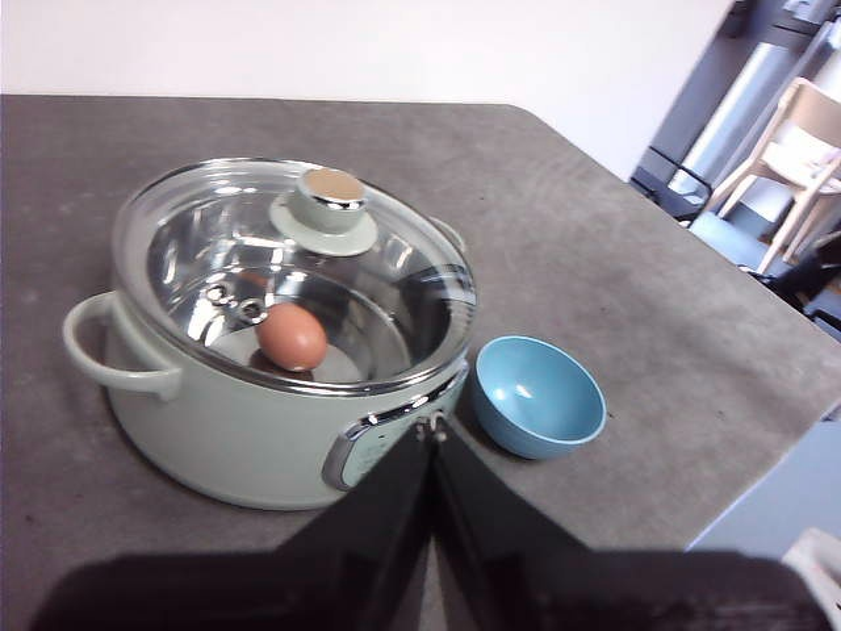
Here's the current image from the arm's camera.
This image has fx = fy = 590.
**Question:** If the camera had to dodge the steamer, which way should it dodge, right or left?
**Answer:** right

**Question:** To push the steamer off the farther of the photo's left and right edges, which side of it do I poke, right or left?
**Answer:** left

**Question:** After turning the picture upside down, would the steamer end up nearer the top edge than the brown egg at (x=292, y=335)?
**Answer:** yes

